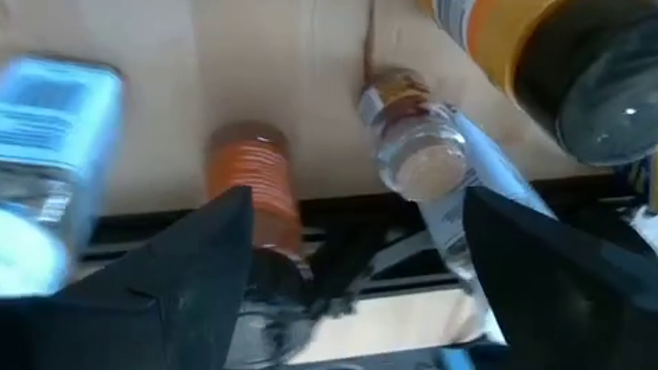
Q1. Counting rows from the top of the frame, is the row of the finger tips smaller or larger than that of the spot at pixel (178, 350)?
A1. smaller

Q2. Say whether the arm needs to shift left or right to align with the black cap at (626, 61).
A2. right

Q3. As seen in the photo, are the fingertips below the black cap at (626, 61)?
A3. yes

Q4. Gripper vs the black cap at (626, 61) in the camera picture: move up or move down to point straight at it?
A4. up

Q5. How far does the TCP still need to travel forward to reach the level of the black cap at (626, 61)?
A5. 12 mm

